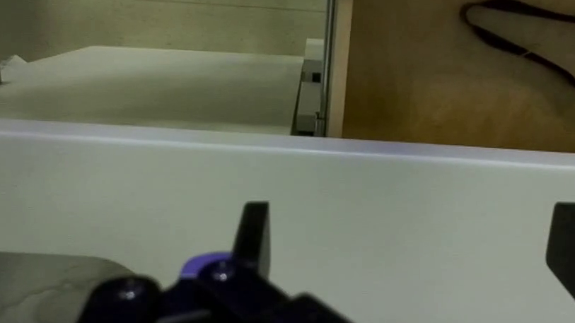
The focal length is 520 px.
Give me the depth of the drawer @ (411, 69). Answer in inches. Reply in plain English. 20.4 inches from the camera.
For this photo, is pixel (397, 186) or pixel (557, 20) closer to the camera? Reply in plain English. Pixel (397, 186) is in front.
Which is the more distant of pixel (88, 246) and pixel (498, 20)? Reply in plain English. I'd go with pixel (498, 20).
What's the depth to pixel (107, 9)? Answer in inches. Reply in plain English. Depth: 50.0 inches.
camera to pixel (388, 202) distance pls
Answer in inches. Reply in plain English. 15.9 inches, roughly.
